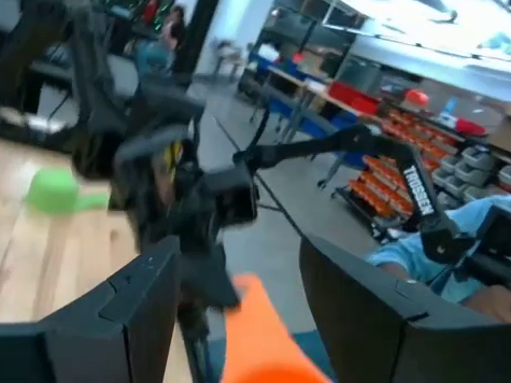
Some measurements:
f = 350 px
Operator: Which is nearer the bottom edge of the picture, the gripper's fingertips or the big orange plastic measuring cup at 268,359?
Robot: the big orange plastic measuring cup at 268,359
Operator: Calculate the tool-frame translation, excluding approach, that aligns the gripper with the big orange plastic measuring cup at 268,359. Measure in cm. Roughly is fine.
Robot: right 2 cm and down 10 cm
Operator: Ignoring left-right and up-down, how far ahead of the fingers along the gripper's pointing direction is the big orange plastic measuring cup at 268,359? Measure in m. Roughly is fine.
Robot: ~0.05 m
